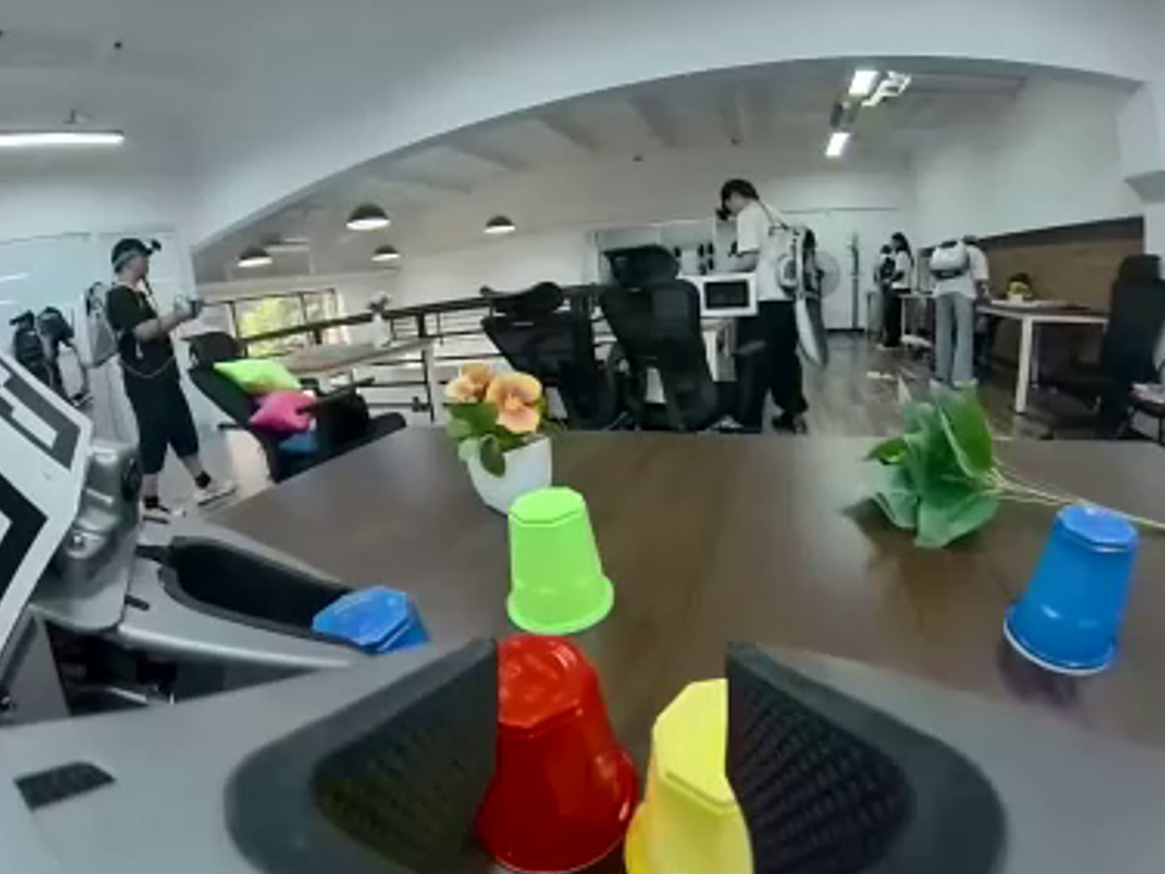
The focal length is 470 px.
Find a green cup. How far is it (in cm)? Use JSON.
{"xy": [562, 593], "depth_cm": 28.5}
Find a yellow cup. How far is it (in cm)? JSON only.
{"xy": [686, 853], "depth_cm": 11.4}
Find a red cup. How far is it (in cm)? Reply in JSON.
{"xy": [556, 807], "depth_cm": 14.1}
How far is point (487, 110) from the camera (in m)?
2.596
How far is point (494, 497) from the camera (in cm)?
45.4
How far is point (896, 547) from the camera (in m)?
0.333
